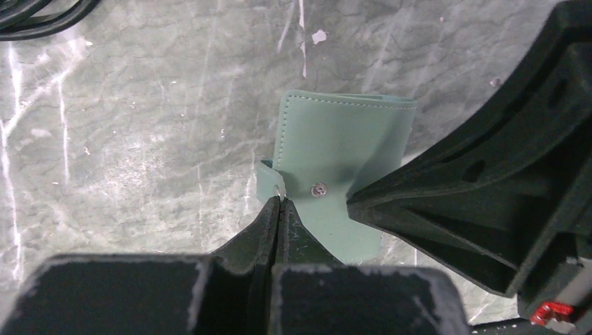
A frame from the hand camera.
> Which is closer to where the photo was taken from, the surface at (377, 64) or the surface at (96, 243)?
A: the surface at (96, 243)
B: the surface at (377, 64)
B
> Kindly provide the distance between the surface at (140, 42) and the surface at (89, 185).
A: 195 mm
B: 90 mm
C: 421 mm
B
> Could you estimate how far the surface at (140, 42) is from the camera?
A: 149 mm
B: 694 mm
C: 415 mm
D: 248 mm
A
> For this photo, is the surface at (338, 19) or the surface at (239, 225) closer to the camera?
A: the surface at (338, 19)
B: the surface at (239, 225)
A
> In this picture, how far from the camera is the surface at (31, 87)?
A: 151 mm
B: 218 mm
A
